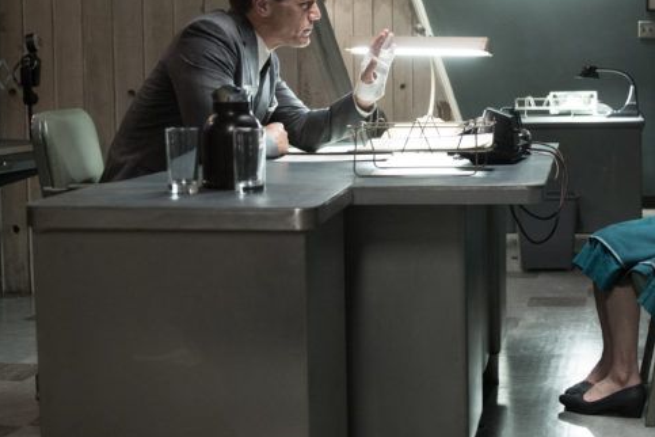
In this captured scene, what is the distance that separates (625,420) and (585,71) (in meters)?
3.25

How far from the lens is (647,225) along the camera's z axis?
3.45 meters

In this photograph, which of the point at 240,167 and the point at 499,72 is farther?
the point at 499,72

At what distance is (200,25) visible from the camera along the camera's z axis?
3.36 meters

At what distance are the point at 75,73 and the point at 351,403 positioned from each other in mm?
3291

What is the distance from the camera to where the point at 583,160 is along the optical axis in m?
6.27

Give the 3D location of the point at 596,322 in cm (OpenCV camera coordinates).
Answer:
(114, 45, 492)

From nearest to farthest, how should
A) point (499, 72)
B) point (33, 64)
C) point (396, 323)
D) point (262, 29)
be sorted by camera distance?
1. point (396, 323)
2. point (262, 29)
3. point (33, 64)
4. point (499, 72)

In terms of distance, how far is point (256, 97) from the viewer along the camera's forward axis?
362 cm

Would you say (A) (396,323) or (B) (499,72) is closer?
(A) (396,323)

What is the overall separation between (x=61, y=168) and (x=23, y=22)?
243 centimetres

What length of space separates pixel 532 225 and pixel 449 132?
246 centimetres

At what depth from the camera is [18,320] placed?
5.33 metres

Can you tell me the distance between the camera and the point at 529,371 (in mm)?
4164

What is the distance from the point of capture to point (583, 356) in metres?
4.35

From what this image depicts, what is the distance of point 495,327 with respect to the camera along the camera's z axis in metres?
3.98

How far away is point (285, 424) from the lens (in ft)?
7.37

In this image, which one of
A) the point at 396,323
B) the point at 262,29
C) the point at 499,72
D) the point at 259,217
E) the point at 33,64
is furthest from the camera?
the point at 499,72

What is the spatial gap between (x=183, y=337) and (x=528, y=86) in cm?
713

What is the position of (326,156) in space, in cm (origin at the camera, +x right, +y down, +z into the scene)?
(0, -18, 348)

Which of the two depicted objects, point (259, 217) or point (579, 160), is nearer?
point (259, 217)

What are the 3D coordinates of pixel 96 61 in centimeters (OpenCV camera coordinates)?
(-108, -74, 566)

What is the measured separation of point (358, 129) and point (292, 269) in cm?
104
